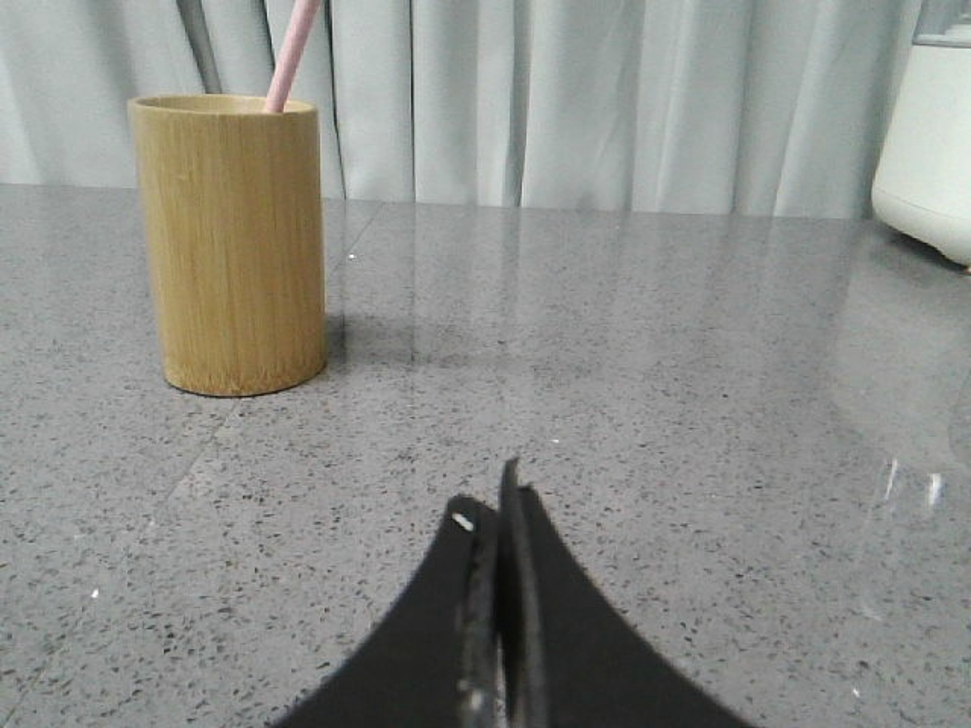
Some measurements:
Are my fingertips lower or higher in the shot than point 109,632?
The fingertips are higher in the shot.
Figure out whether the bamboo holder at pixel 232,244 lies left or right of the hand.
Pretty sure it's left.
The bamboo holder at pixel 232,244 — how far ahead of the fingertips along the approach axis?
Around 22.5 cm forward.
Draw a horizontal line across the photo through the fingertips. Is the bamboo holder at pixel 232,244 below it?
No.
